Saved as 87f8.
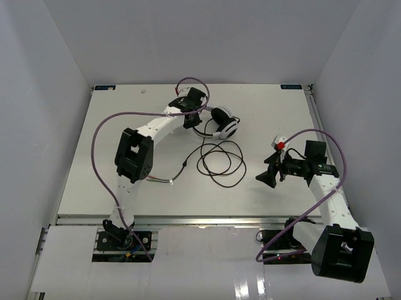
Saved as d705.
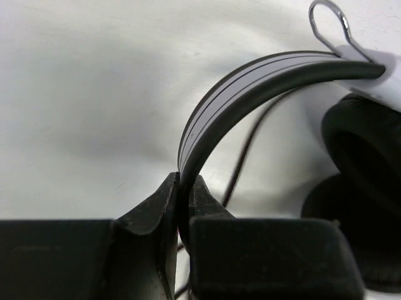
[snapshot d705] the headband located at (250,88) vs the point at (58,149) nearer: the headband located at (250,88)
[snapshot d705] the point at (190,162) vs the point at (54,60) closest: the point at (190,162)
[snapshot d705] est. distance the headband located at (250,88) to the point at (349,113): 8 centimetres
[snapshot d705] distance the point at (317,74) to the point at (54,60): 17 centimetres
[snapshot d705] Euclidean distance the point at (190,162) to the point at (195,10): 13 centimetres
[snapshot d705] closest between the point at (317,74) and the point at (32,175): the point at (317,74)
